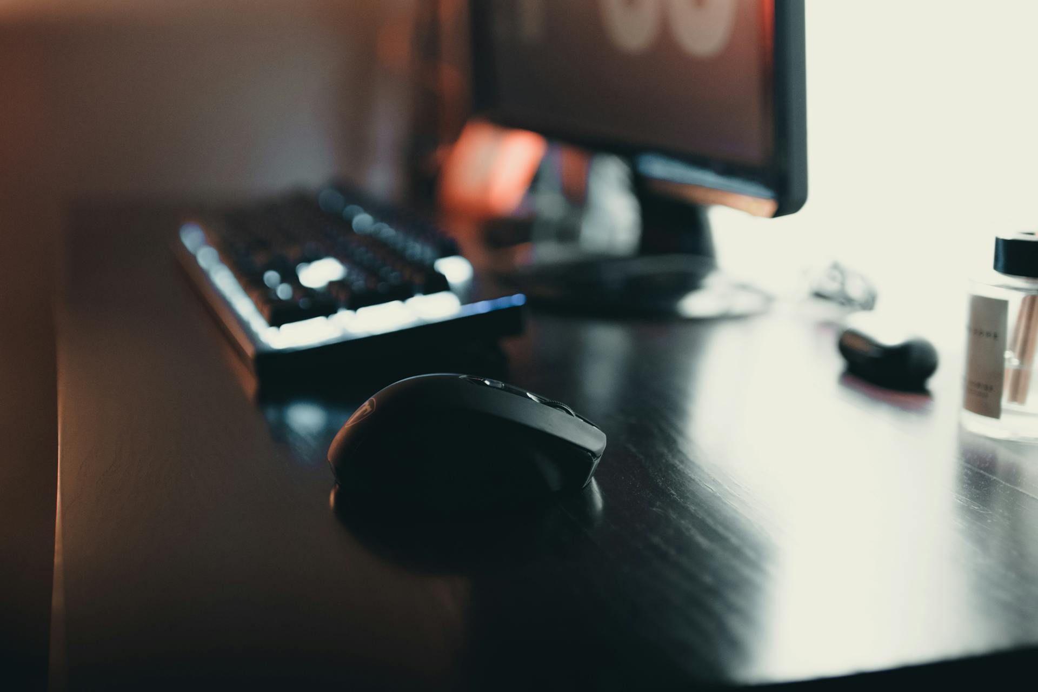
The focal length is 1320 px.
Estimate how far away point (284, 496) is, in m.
0.538
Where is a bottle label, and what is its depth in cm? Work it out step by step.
Location: (985, 356)
Edges: (983, 415), (987, 298)
Size in pixels = sqrt((987 - 983)^2 + (415 - 298)^2) = 117 px
Actual size ≈ 5.3 cm
Depth = focal length * actual size / size in pixels = 1320 * 5.3 / 117 = 59.8 cm
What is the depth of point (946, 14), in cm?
74.4
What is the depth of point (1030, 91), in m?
0.703
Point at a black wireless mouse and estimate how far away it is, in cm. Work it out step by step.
Location: (463, 445)
Edges: (328, 449), (604, 445)
Size in pixels = sqrt((604 - 328)^2 + (449 - 445)^2) = 276 px
Actual size ≈ 11.0 cm
Depth = focal length * actual size / size in pixels = 1320 * 11.0 / 276 = 52.6 cm
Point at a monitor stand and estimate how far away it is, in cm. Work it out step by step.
Location: (633, 273)
Edges: (498, 256), (770, 298)
Size in pixels = sqrt((770 - 498)^2 + (298 - 256)^2) = 275 px
Actual size ≈ 18.5 cm
Depth = focal length * actual size / size in pixels = 1320 * 18.5 / 275 = 88.8 cm
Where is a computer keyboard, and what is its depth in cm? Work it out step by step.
Location: (337, 278)
Edges: (178, 256), (520, 303)
Size in pixels = sqrt((520 - 178)^2 + (303 - 256)^2) = 345 px
Actual size ≈ 19.5 cm
Depth = focal length * actual size / size in pixels = 1320 * 19.5 / 345 = 74.6 cm
